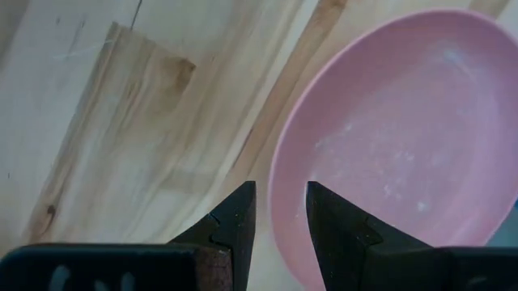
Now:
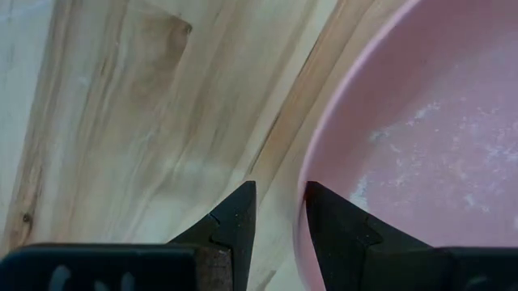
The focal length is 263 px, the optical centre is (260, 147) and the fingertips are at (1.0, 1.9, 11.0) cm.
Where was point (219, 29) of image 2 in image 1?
[214, 69]
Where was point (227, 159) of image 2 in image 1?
[215, 161]
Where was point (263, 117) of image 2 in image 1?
[242, 129]
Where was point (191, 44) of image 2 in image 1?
[194, 78]
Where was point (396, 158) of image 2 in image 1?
[334, 159]
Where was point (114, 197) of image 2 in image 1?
[126, 190]
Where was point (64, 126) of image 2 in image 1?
[95, 132]
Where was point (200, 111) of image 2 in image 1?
[197, 124]
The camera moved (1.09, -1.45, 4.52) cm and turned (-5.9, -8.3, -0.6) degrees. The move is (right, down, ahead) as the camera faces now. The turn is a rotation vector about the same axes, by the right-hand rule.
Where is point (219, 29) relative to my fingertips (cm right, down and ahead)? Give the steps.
Match in image 1: (214, 69)
Lens distortion: small
Without the rotation = (214, 69) rotated by (5.9, 8.3, 0.6) degrees = (253, 40)
Disparity in x = 253 - 219 = 34 px
Pixels from centre = 253 - 260 = -7 px
Depth = (focal length * move right - pixels from centre * move ahead) / disparity = (263 * 1.09 - (-7) * 4.52) / 34 = (286.67 - (-31.64)) / 34 = 318.31 / 34 = 9.4 cm
Right of the camera = (x - centre x) * depth / focal length = (219 - 260) * 9.4 / 263 = -1.5 cm
Down from the camera = (y - centre y) * depth / focal length = (29 - 147) * 9.4 / 263 = -4.2 cm
Offset = (right, down, depth) - fingertips = (-1.5, -4.2, 9.4) - (1.0, 1.9, 11.0) = (-2.5, -6.1, -1.6) cm
Would closing now pinch that exact spot? no
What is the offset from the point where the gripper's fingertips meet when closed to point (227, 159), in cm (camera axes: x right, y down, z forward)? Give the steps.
Match in image 1: (215, 161)
Lens distortion: small
Without the rotation = (215, 161) rotated by (5.9, 8.3, 0.6) degrees = (254, 134)
Disparity in x = 254 - 227 = 27 px
Pixels from centre = 254 - 260 = -6 px
Depth = (focal length * move right - pixels from centre * move ahead) / disparity = (263 * 1.09 - (-6) * 4.52) / 27 = (286.67 - (-27.12)) / 27 = 313.79 / 27 = 11.6 cm
Right of the camera = (x - centre x) * depth / focal length = (227 - 260) * 11.6 / 263 = -1.5 cm
Down from the camera = (y - centre y) * depth / focal length = (159 - 147) * 11.6 / 263 = 0.5 cm
Offset = (right, down, depth) - fingertips = (-1.5, 0.5, 11.6) - (1.0, 1.9, 11.0) = (-2.5, -1.4, 0.6) cm
Would closing now pinch that exact spot? maybe
